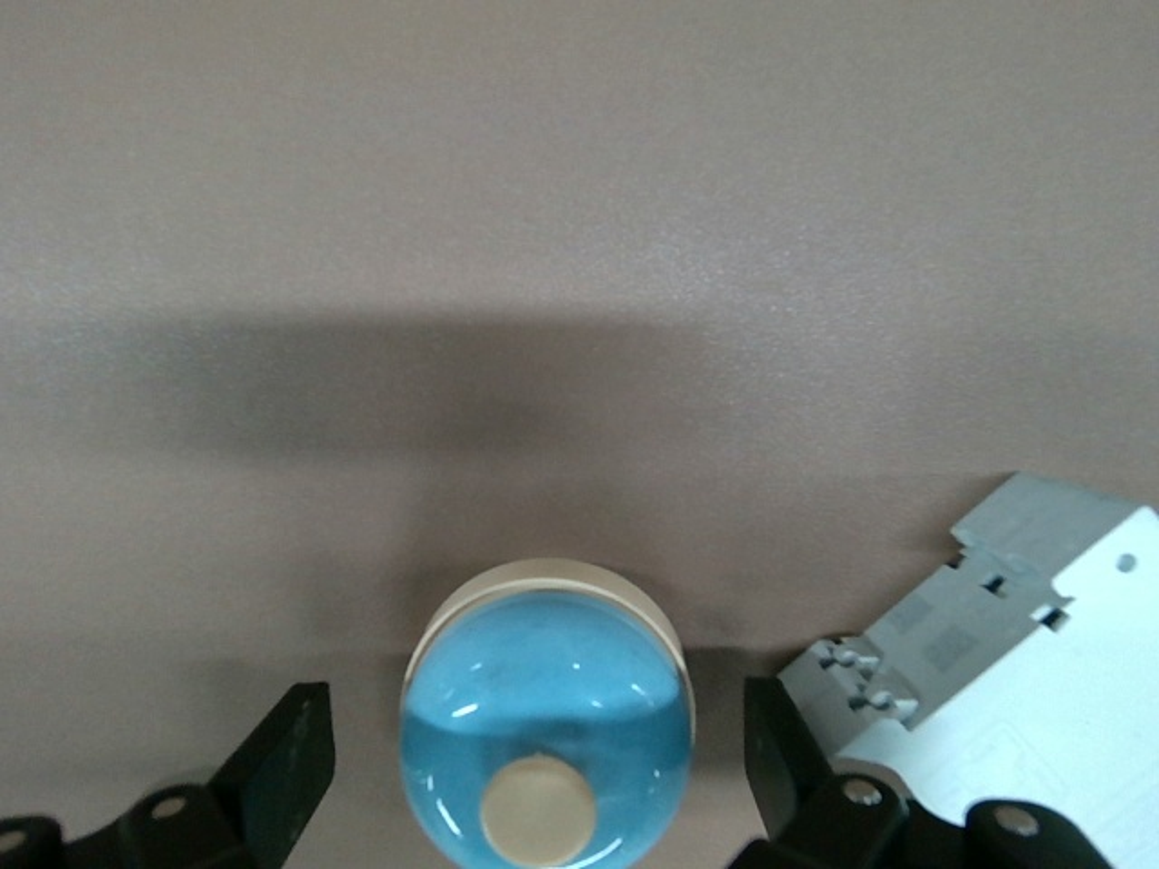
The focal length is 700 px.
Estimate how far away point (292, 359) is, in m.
0.149
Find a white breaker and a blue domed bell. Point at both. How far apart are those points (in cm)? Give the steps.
White breaker: at (1015, 654), depth ≈ 12.0 cm
Blue domed bell: at (545, 726), depth ≈ 12.3 cm
Gap in the image plane ≈ 8.2 cm
Depth gap = 12.3 − 12.0 = 0.3 cm
Straight-line distance = √(gap in the image plane² + depth gap²) = √(8.2² + 0.3²) = 8.2 cm
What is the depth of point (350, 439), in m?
0.151
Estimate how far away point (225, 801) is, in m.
0.112
